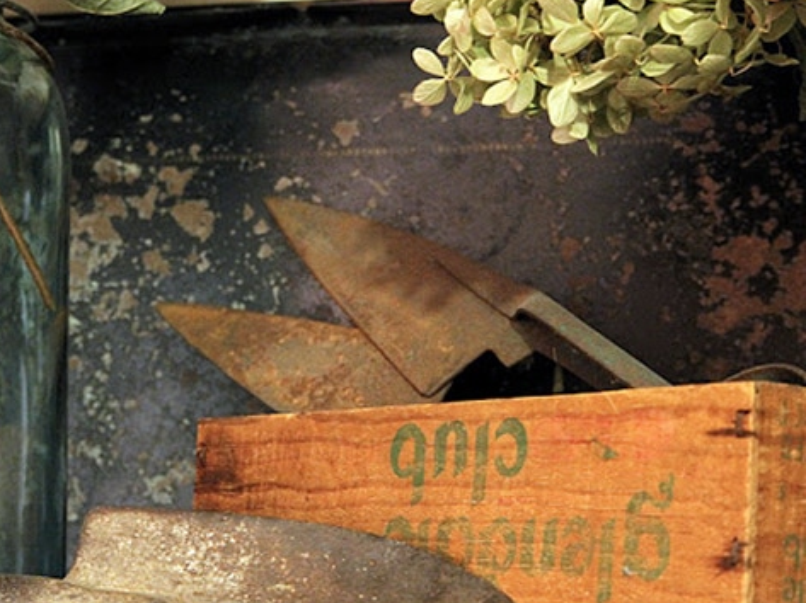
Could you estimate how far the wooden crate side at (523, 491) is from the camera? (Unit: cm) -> About 83.0 cm from the camera.
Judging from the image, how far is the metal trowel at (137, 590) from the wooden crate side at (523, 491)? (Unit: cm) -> The distance is about 12.2 cm.
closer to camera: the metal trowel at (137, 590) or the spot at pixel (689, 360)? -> That would be the metal trowel at (137, 590).
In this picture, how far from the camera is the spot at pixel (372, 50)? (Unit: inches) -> I'd estimate 40.9 in.
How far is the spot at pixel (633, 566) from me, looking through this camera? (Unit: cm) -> Approximately 80.8 cm.
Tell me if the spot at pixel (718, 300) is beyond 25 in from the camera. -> yes
